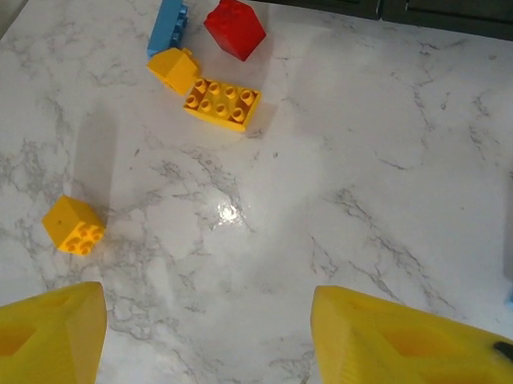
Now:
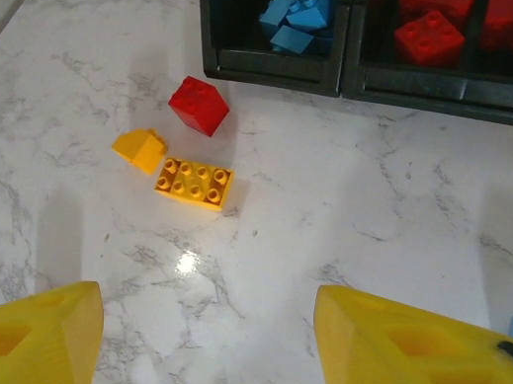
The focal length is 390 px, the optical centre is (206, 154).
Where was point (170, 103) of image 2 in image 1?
[205, 22]
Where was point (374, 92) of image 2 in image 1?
[417, 12]
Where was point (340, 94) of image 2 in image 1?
[380, 16]
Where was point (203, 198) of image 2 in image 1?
[227, 117]
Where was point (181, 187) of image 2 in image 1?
[208, 105]
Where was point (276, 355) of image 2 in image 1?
[280, 268]
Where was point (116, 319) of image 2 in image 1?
[138, 224]
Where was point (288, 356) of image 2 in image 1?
[291, 270]
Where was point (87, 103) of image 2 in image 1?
[131, 26]
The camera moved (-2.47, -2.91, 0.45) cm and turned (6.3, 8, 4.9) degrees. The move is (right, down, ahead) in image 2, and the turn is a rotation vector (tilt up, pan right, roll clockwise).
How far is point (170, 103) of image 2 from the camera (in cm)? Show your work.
In image 1: (205, 22)
Lens distortion: small
Corrected for the turn = (205, 22) rotated by (-6.3, -8, -4.9) degrees = (142, 70)
Parallax in y = 70 − 103 = -33 px
Pixels from centre = 70 − 154 = -84 px
Depth = (focal length × move down − pixels from centre × move ahead) / parallax = (390 × (-2.91) − (-84) × 0.45) / (-33) = (-1134.9 − (-37.8)) / (-33) = -1097.1 / (-33) = 33.2 cm
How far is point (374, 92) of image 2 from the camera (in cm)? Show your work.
In image 1: (417, 12)
Lens distortion: small
Corrected for the turn = (417, 12) rotated by (-6.3, -8, -4.9) degrees = (336, 52)
Parallax in y = 52 − 92 = -40 px
Pixels from centre = 52 − 154 = -102 px
Depth = (focal length × move down − pixels from centre × move ahead) / parallax = (390 × (-2.91) − (-102) × 0.45) / (-40) = (-1134.9 − (-45.9)) / (-40) = -1089 / (-40) = 27.2 cm
